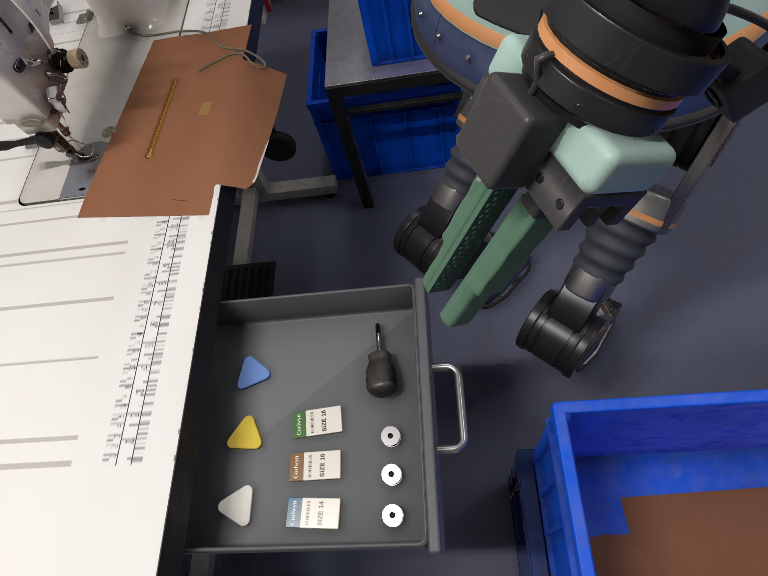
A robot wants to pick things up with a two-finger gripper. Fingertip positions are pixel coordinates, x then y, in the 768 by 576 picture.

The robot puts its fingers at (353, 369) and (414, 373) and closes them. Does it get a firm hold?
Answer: No

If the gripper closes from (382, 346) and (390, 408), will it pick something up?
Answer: Yes

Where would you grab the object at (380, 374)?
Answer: [[360, 379], [406, 374]]

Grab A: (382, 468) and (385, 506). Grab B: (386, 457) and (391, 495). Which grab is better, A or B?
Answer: B

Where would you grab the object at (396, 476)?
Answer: [[391, 456], [395, 494]]

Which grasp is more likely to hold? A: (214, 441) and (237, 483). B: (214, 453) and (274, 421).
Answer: B

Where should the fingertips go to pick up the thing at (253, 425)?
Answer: [[215, 455], [274, 420]]

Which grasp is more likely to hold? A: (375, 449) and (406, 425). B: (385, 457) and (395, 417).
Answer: B

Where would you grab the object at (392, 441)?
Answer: [[386, 454], [395, 419]]

